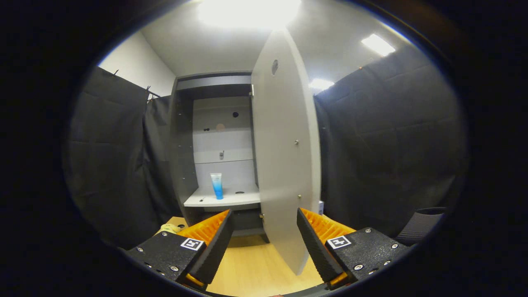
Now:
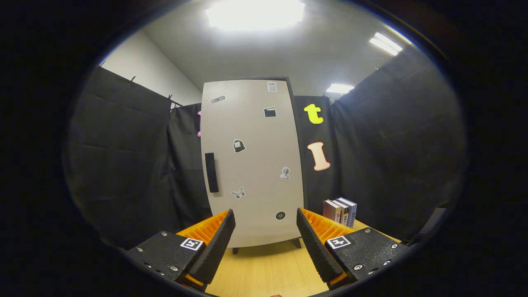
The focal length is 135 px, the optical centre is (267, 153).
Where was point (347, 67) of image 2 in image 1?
[332, 63]
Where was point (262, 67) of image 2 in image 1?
[245, 58]
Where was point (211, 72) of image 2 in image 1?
[193, 62]
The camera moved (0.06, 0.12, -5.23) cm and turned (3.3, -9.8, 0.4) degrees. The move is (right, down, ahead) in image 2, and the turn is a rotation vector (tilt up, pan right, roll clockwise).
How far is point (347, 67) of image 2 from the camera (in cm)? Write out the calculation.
Match in image 1: (332, 63)
Lens distortion: too large to triangulate
Depth by eye ~ 179.1 cm
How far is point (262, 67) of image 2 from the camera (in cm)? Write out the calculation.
Match in image 1: (245, 58)
Lens distortion: too large to triangulate
Depth by eye ~ 206.9 cm
